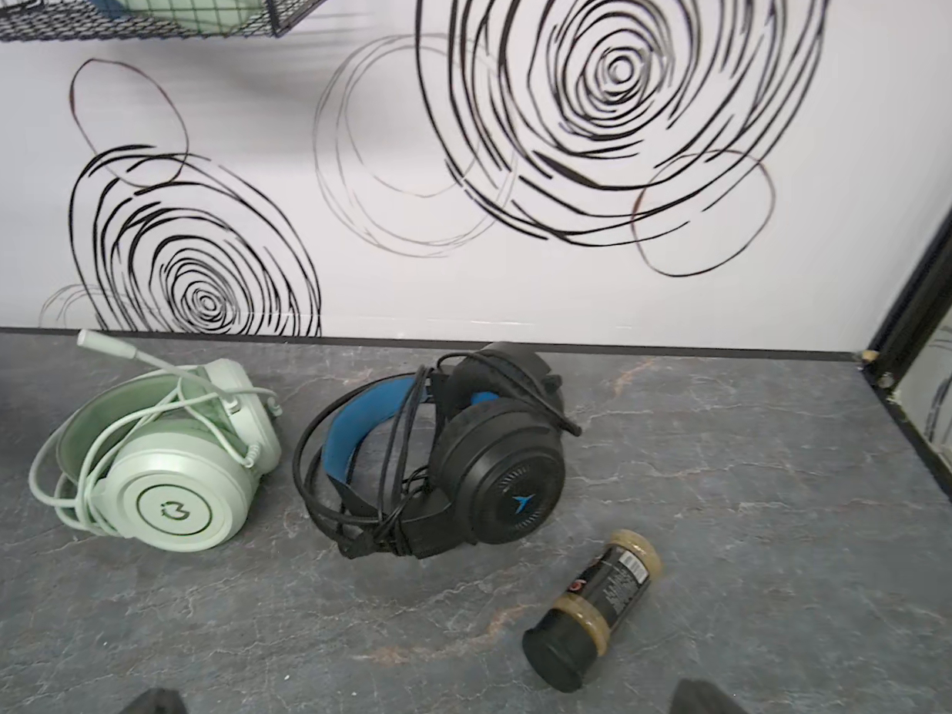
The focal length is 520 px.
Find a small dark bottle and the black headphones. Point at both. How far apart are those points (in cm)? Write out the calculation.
Small dark bottle: pixel (569, 636), depth ≈ 30.8 cm
Black headphones: pixel (487, 485), depth ≈ 33.9 cm
Gap across the image ≈ 9.2 cm
Depth gap = 33.9 - 30.8 = 3.1 cm
Straight-line distance = sqrt(gap across the image^2 + depth gap^2) = sqrt(9.2^2 + 3.1^2) = 9.7 cm
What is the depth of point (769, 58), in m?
0.408
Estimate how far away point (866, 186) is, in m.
0.451
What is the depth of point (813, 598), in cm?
35.0
